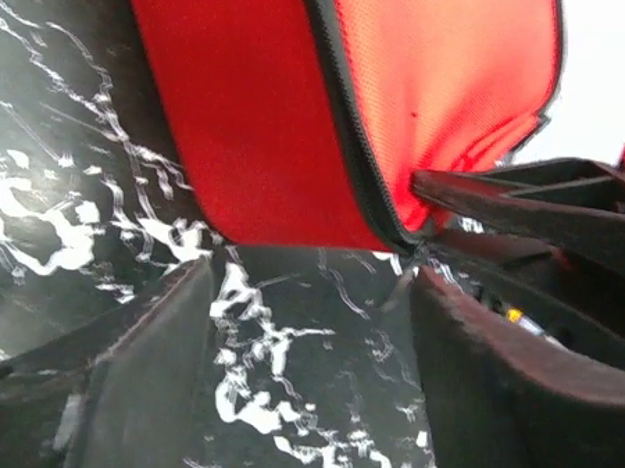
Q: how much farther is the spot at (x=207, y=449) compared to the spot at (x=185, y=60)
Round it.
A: Roughly 2 inches.
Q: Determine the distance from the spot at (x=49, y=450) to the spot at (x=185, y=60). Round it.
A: About 6 inches apart.
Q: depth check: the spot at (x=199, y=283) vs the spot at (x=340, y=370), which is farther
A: I'd go with the spot at (x=340, y=370).
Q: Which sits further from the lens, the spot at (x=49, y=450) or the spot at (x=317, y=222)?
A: The spot at (x=317, y=222) is the more distant one.
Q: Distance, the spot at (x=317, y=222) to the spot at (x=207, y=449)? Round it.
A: I get 5 inches.
